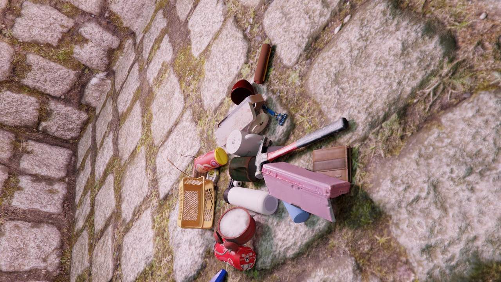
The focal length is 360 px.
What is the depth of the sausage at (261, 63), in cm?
131.4
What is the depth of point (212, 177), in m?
1.391
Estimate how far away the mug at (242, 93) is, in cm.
134.7
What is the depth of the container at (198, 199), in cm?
132.3
